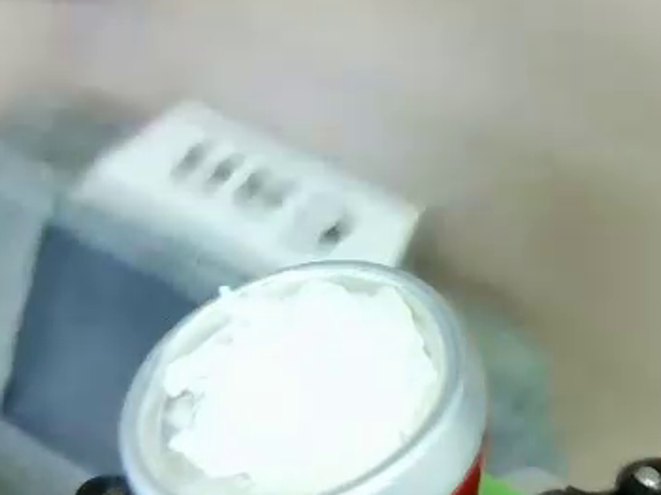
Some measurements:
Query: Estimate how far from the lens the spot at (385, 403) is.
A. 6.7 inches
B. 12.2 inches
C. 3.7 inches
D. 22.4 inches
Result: C
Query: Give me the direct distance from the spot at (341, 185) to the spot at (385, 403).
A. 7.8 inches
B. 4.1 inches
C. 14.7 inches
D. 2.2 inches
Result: A
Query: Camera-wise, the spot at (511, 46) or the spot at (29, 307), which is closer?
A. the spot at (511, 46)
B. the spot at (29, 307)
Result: A
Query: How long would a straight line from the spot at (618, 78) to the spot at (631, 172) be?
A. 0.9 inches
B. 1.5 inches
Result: B
